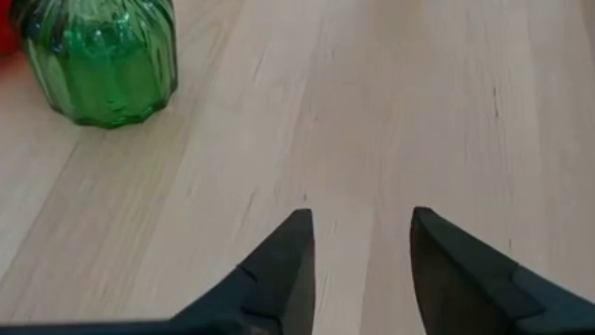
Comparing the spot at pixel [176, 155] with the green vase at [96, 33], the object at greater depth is the spot at pixel [176, 155].
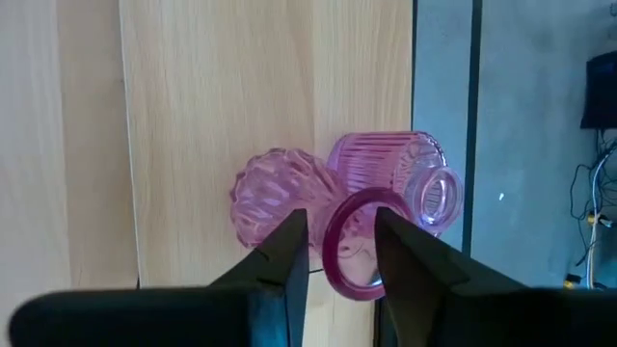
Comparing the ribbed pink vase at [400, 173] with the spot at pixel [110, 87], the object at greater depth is the spot at pixel [110, 87].
